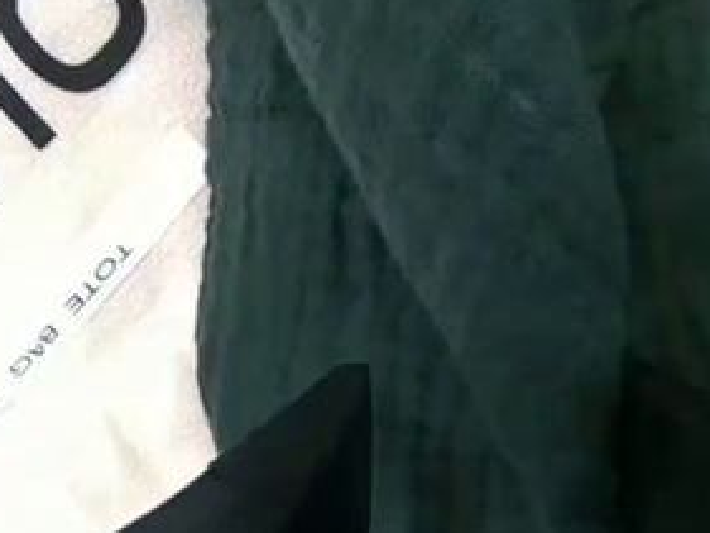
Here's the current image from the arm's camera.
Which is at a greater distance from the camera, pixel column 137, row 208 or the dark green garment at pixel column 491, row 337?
Pixel column 137, row 208
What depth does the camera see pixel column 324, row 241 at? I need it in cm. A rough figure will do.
13 cm
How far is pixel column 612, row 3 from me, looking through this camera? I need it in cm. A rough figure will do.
11 cm
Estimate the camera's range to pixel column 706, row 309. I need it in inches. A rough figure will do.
4 in
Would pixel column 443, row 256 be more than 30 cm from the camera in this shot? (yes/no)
No
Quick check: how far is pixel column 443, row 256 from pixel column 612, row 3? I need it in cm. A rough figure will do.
4 cm
